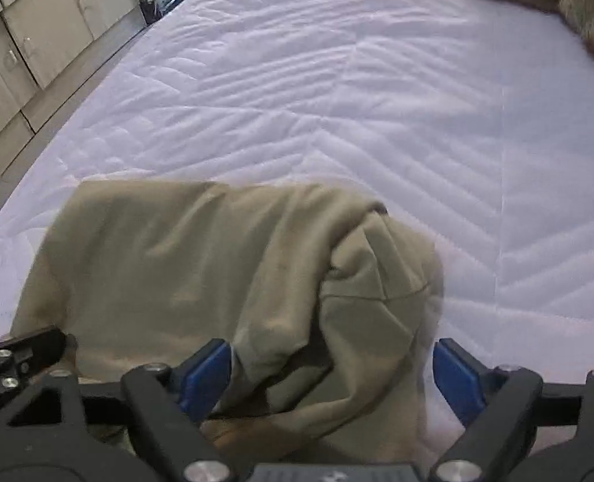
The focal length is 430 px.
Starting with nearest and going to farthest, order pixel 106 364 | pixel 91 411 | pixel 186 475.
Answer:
pixel 186 475
pixel 91 411
pixel 106 364

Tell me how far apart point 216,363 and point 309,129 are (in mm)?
217

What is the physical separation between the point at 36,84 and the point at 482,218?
5.607ft

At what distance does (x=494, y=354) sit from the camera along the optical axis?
0.606ft

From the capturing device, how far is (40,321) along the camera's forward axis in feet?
0.65

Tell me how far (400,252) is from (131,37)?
81.95 inches

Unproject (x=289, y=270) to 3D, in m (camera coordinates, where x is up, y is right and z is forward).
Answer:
(-0.011, -0.003, 0.159)

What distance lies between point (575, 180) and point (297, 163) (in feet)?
0.61

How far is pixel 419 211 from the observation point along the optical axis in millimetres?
243

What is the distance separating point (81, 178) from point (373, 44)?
0.28 m

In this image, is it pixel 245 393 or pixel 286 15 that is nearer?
pixel 245 393

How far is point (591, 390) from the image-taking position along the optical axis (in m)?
0.07

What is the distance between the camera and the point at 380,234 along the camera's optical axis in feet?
0.54

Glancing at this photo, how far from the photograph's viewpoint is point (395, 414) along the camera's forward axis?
0.491 ft

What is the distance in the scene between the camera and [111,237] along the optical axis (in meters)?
0.22

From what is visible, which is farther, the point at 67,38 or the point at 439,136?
the point at 67,38

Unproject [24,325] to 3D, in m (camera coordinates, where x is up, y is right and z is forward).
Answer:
(-0.045, -0.147, 0.193)

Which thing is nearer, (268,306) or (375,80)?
(268,306)

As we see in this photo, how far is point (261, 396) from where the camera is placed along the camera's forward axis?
0.478ft

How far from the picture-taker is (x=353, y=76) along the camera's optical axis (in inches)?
12.96

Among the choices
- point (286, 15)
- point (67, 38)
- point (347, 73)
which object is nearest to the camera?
point (347, 73)

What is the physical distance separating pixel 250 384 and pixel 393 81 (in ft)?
0.87

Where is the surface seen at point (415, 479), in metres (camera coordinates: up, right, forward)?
(-0.035, 0.017, 0.054)
